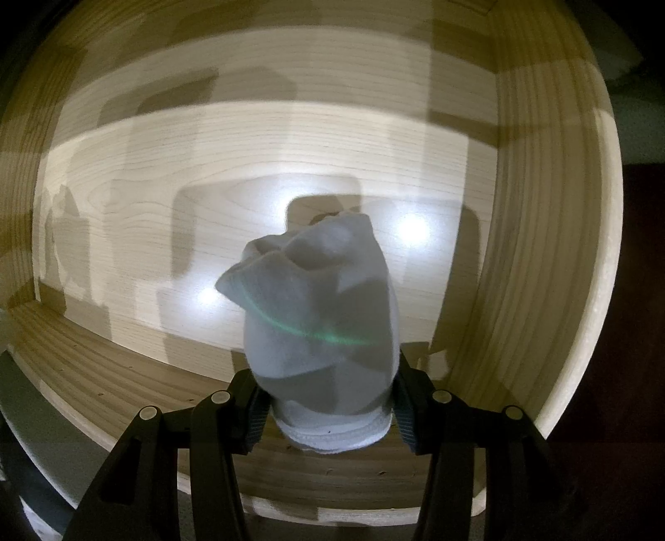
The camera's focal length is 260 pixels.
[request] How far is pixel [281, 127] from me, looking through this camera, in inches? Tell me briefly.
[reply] The estimated depth of pixel [281, 127] from the camera is 3.7 inches.
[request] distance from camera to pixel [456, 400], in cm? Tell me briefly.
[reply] The range from the camera to pixel [456, 400] is 7.1 centimeters.
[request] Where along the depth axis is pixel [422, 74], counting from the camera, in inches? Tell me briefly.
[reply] Pixel [422, 74] lies at roughly 3.3 inches from the camera.
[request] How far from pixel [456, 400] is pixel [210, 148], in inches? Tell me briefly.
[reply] Taking depth into account, pixel [210, 148] and pixel [456, 400] are 5.5 inches apart.
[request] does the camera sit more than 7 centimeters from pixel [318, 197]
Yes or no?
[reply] Yes.
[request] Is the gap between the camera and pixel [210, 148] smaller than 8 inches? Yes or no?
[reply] Yes.
